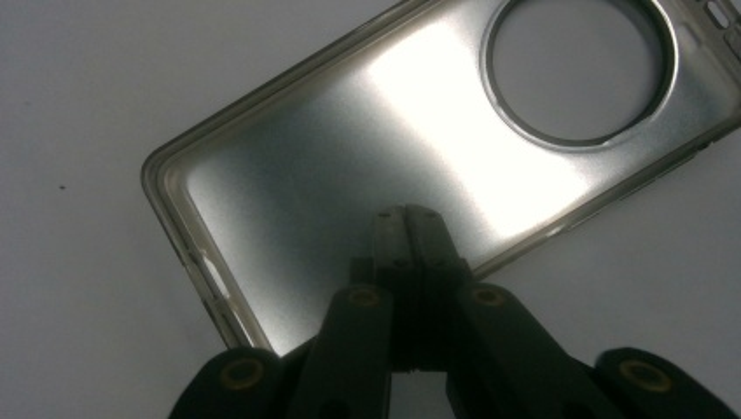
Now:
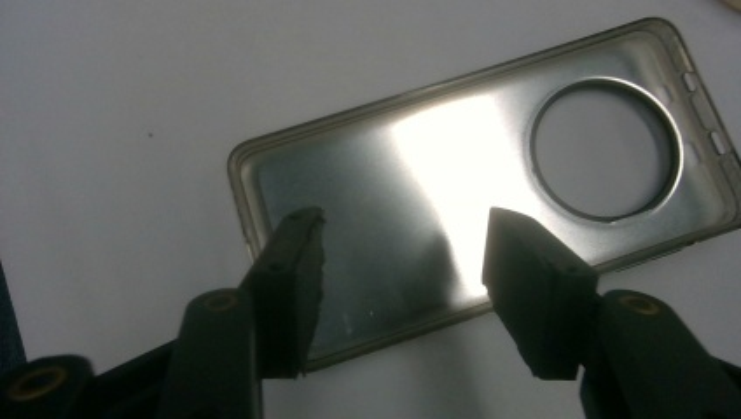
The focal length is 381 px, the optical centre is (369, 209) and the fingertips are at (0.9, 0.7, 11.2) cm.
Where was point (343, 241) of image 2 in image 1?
[297, 241]
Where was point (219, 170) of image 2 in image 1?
[138, 195]
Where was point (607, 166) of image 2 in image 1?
[586, 77]
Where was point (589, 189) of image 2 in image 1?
[572, 110]
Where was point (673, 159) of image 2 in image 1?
[666, 49]
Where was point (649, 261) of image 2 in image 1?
[656, 179]
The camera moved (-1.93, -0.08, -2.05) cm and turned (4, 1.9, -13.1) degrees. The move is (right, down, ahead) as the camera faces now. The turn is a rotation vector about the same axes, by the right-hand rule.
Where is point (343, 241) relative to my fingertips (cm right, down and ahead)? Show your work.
Same point in image 1: (297, 241)
Lens distortion: small
Without the rotation = (297, 241) rotated by (-4, -1.9, 13.1) degrees = (275, 249)
Disparity in x = 275 − 343 = -68 px
Pixels from centre = 275 − 369 = -94 px
Depth = (focal length × move right − pixels from centre × move ahead) / disparity = (381 × (-1.93) − (-94) × (-2.05)) / (-68) = (-735.33 − 192.7) / (-68) = -928.03 / (-68) = 13.6 cm
Right of the camera = (x − centre x) × depth / focal length = (343 − 369) × 13.6 / 381 = -0.9 cm
Down from the camera = (y − centre y) × depth / focal length = (241 − 209) × 13.6 / 381 = 1.1 cm
From the fingertips = (right, down, depth) − fingertips = (-0.9, 1.1, 13.6) − (0.9, 0.7, 11.2) = (-1.8, 0.4, 2.4) cm
Between the fingers? no
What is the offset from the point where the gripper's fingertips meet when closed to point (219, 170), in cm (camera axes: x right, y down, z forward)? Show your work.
Same point in image 1: (138, 195)
Lens distortion: small
Without the rotation = (138, 195) rotated by (-4, -1.9, 13.1) degrees = (128, 167)
Disparity in x = 128 − 219 = -91 px
Pixels from centre = 128 − 369 = -241 px
Depth = (focal length × move right − pixels from centre × move ahead) / disparity = (381 × (-1.93) − (-241) × (-2.05)) / (-91) = (-735.33 − 494.05) / (-91) = -1229.38 / (-91) = 13.5 cm
Right of the camera = (x − centre x) × depth / focal length = (219 − 369) × 13.5 / 381 = -5.3 cm
Down from the camera = (y − centre y) × depth / focal length = (170 − 209) × 13.5 / 381 = -1.4 cm
From the fingertips = (right, down, depth) − fingertips = (-5.3, -1.4, 13.5) − (0.9, 0.7, 11.2) = (-6.2, -2.1, 2.3) cm
Between the fingers? no
